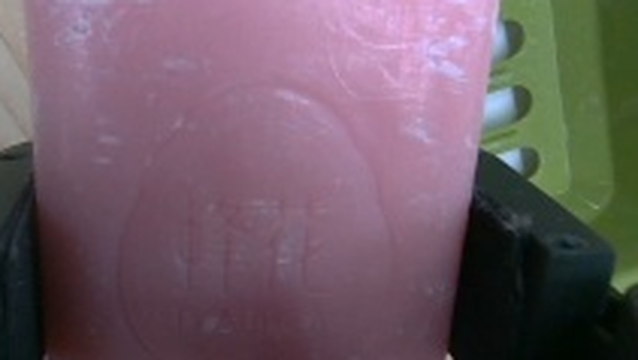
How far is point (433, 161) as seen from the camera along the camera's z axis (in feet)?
0.256

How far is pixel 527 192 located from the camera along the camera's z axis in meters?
0.090

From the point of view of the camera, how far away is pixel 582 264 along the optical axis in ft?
0.250

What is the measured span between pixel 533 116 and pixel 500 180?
10.0 centimetres

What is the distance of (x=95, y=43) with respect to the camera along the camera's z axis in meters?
0.067

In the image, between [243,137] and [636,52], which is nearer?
[243,137]

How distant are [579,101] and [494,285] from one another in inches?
4.52

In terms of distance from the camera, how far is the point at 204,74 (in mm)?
70

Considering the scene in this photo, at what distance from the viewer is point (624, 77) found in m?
0.172

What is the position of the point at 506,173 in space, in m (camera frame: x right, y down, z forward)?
(0.025, -0.001, 0.095)

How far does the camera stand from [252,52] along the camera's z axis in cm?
7.0

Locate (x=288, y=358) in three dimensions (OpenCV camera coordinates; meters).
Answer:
(-0.004, 0.022, 0.083)

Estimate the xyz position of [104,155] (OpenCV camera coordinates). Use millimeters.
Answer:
(-24, -3, 71)

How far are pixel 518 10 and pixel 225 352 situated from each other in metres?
0.129

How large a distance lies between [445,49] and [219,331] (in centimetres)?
4.2

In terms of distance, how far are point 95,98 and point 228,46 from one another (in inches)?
0.61

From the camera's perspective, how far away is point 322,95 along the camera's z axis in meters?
0.073

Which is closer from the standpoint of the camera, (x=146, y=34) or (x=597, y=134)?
(x=146, y=34)

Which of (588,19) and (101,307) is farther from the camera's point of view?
(588,19)

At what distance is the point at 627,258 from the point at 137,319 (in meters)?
0.134

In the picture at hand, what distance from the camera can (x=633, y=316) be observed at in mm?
74
